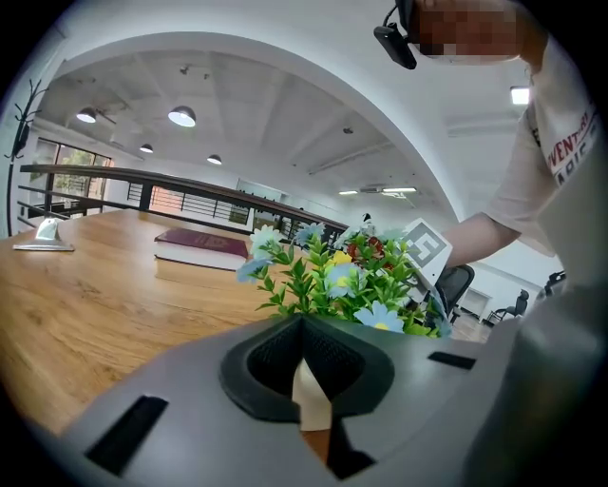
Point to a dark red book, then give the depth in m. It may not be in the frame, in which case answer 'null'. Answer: (x=201, y=246), 0.298 meters
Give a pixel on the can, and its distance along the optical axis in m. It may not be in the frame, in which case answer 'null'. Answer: null
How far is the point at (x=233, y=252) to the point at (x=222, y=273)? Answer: About 0.057 meters
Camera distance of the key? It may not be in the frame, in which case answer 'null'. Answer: null
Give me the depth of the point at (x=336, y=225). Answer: About 1.107 meters
